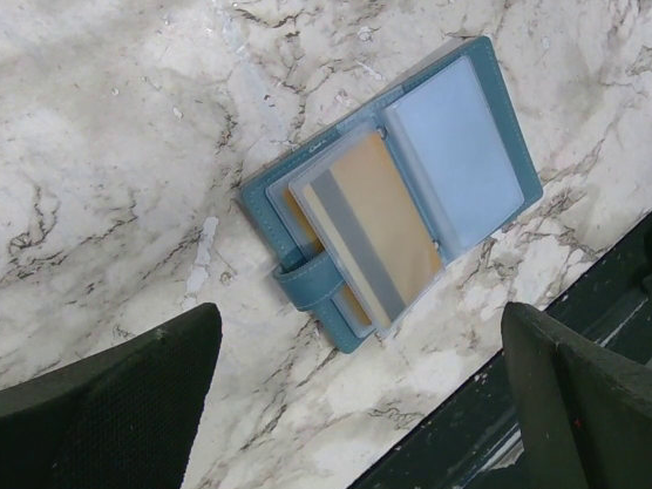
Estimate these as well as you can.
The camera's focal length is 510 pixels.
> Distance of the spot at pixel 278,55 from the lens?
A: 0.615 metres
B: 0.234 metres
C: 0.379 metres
B
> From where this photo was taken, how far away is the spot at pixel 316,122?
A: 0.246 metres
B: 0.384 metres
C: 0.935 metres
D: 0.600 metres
A
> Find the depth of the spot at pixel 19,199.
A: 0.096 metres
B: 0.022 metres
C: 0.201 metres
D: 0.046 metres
C
